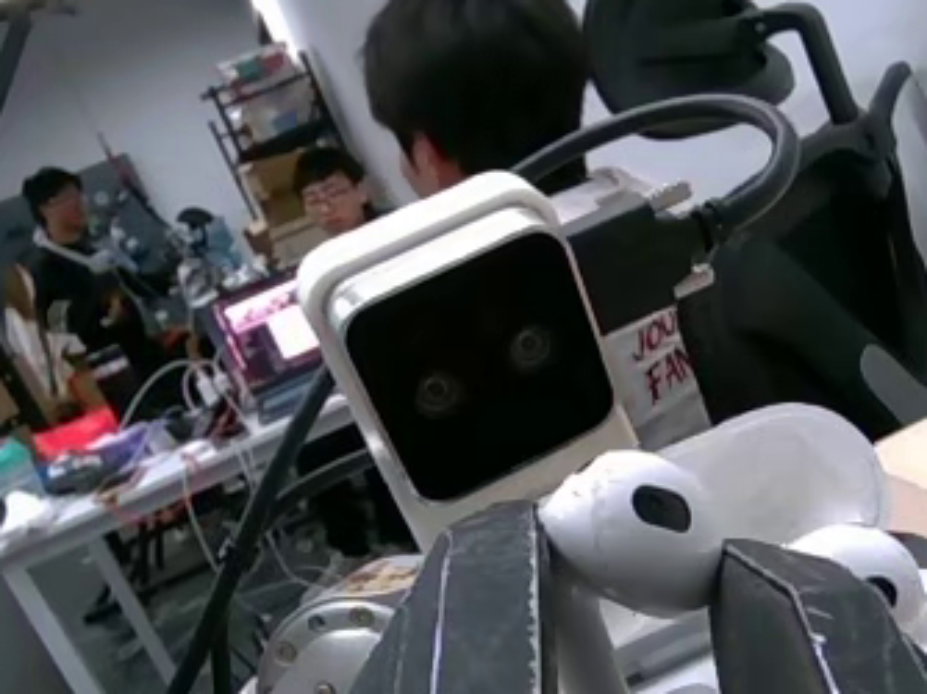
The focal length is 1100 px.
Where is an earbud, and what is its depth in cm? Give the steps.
Location: (634, 523)
Edges: (557, 489), (716, 568)
Size in the image = √((716 - 557)² + (568 - 489)²) = 178 px
Physical size ≈ 1.7 cm
Depth = focal length · physical size / size in the image = 1100 · 1.7 / 178 = 10.5 cm
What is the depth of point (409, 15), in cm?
101.0
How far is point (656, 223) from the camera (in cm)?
21.2
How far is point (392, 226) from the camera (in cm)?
18.4
